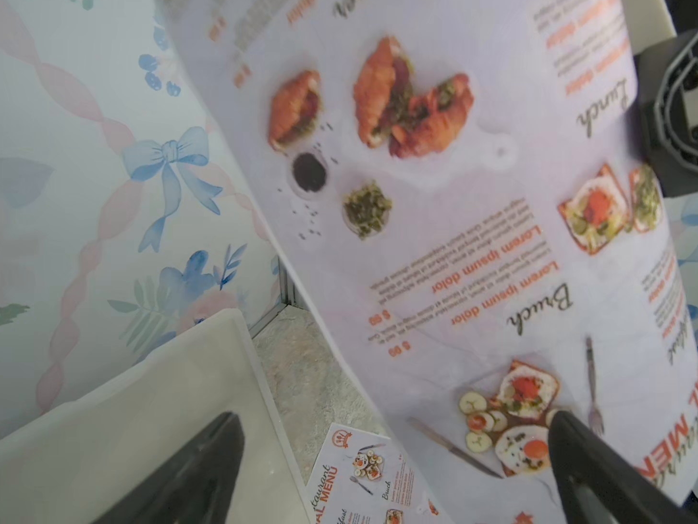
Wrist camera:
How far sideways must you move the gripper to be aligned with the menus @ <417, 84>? 0.6 cm right
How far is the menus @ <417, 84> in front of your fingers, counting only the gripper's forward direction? About 3.5 cm
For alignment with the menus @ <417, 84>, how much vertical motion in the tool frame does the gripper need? 8.4 cm up
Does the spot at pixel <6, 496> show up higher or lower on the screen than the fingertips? Lower
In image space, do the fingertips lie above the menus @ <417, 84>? No
